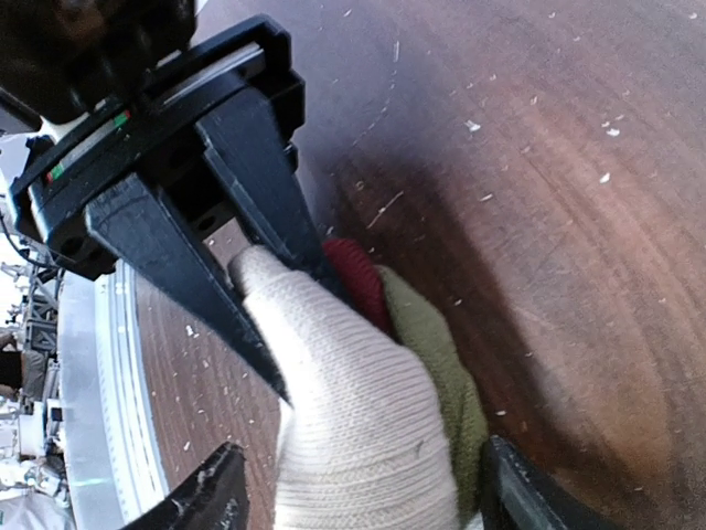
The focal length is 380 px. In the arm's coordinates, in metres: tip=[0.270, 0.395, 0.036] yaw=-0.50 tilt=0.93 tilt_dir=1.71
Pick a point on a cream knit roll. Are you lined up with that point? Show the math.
Cream knit roll: pixel (364, 463)
Spot straight below the gripper: (363, 464)
Gap right in the picture ≈ 0.014 m
Gap up in the picture ≈ 0.006 m
Picture right, in the arm's axes = (cos(yaw), sin(yaw)) = (cos(-0.50), sin(-0.50)) = (0.878, -0.479)
Picture up, in the arm's axes = (-sin(yaw), cos(yaw)) = (0.479, 0.878)
Move = gap right * picture right + gap up * picture up = 0.014 * (0.878, -0.479) + 0.006 * (0.479, 0.878) = (0.015, -0.001) m
New position = tip + move = (0.270, 0.395) + (0.015, -0.001) = (0.285, 0.394) m
Distance to move = sqrt(0.015^2 + (-0.001)^2) = 0.015 m
Lined up (within 0.02 m)? 0.015 < 0.02, so yes
